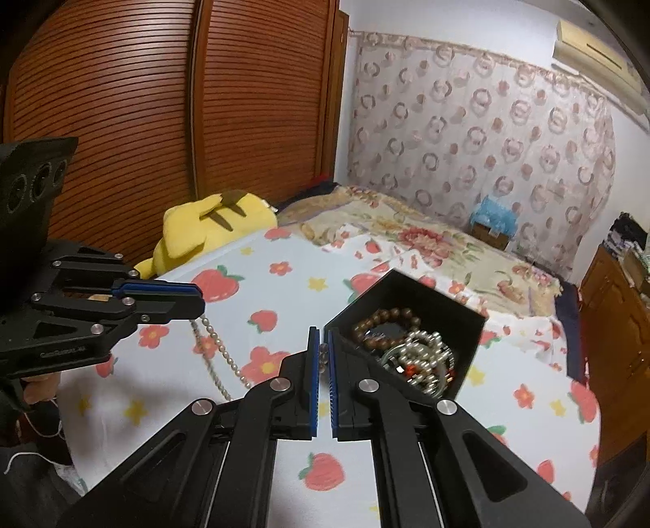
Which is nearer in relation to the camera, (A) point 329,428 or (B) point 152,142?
(A) point 329,428

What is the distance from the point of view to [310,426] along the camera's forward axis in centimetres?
6.6

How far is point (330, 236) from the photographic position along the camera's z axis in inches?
39.24

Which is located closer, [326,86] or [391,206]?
[326,86]

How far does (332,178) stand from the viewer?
89.91 inches

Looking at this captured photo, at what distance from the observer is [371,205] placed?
1.291 meters

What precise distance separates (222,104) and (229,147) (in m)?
0.176

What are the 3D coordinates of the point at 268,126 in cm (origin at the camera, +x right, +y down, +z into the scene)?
(-23.5, -62.9, 91.4)

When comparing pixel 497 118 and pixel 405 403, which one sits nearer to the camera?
pixel 405 403

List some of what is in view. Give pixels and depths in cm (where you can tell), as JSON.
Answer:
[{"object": "slatted wood doors", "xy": [134, 122], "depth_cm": 50.1}, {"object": "brown bead bracelet", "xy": [385, 317]}]

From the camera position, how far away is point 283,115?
945 millimetres

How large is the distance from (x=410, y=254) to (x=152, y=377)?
85.1 centimetres

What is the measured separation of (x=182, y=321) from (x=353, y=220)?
3.170ft

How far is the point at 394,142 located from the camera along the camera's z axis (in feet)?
6.062

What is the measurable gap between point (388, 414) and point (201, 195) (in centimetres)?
94.9

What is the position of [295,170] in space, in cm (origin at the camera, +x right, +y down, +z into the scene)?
(-14.0, -51.6, 117.3)

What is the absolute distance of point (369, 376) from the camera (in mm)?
87

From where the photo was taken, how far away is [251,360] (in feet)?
0.796
